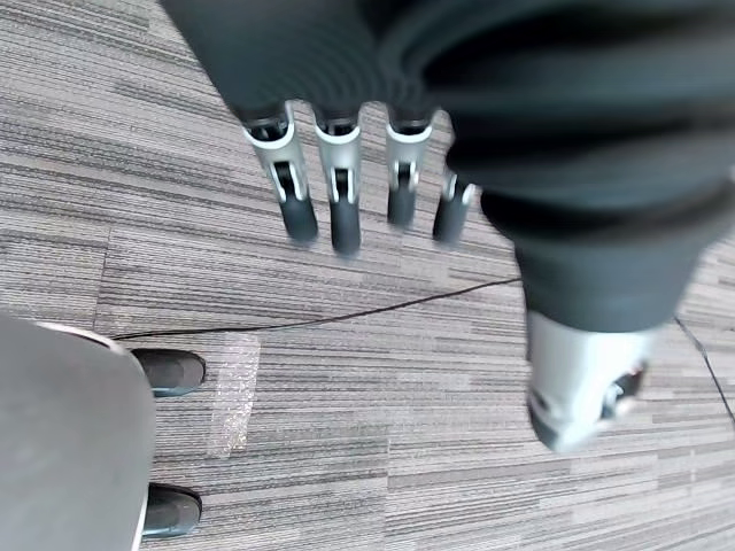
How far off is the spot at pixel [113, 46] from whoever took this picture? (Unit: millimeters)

525 mm.

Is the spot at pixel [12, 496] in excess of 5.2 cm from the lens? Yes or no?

Yes.

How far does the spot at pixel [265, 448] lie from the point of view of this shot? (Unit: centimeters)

55.3 cm.

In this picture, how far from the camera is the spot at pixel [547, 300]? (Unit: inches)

4.4 in.

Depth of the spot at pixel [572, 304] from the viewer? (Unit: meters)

0.106 m.

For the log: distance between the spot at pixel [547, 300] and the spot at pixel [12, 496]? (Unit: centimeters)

19.7 cm.

